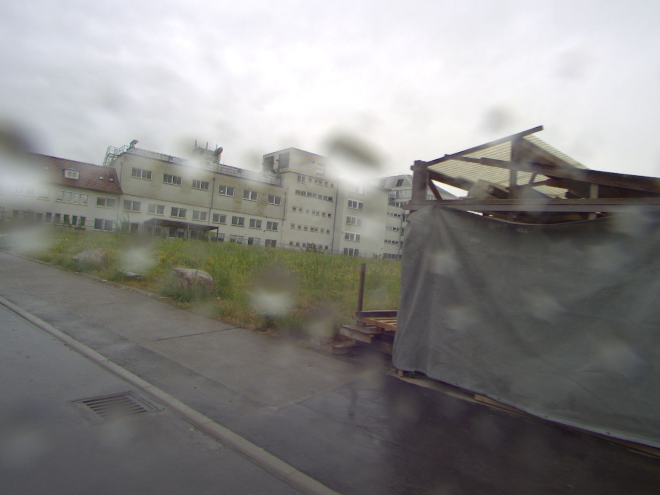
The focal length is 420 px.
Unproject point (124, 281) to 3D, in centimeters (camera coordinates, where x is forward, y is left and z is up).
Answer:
(1043, 510, -81)

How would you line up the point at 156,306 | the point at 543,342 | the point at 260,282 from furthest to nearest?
the point at 260,282 > the point at 156,306 > the point at 543,342

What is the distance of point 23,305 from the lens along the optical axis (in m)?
7.18

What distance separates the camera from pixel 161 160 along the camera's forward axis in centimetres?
6849

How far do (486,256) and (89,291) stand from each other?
8.43 metres

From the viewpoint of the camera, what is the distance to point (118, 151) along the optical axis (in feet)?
220

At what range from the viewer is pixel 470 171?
521 cm

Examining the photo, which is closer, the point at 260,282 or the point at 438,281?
the point at 438,281

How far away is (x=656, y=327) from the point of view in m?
3.33

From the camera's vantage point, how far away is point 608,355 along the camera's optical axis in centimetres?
353

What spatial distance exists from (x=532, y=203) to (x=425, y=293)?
4.80 feet

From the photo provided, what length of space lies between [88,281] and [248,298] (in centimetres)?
433

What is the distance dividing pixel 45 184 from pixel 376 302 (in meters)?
61.6

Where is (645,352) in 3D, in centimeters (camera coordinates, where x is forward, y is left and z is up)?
(335, -257, -82)

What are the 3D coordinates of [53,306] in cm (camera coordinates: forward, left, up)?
(725, 476, -99)

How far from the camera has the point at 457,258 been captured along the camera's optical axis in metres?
4.58

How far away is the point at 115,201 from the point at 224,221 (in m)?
18.2

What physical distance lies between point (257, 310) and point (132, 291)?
4.03 meters

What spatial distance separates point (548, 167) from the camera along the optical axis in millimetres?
4585

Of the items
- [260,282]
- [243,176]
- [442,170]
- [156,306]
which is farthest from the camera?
[243,176]

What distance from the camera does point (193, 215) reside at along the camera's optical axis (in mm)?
80063

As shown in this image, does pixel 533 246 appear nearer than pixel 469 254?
Yes

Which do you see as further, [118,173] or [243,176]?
[243,176]
